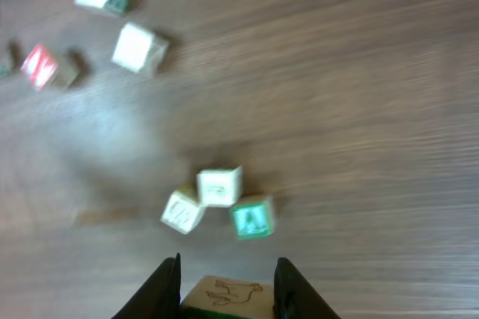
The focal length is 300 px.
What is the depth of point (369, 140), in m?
0.246
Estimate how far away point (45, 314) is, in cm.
37.6
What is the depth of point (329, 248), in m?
0.269
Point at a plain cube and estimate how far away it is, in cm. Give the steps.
Pixel: (183, 211)
Opposite edges: (175, 228), (193, 191)
Span in the image = sqrt((193 - 175)^2 + (228 - 191)^2) = 41 px
Actual span ≈ 3.7 cm
Distance from the camera = focal length * actual span / span in the image = 300 * 3.7 / 41 = 27.1 cm
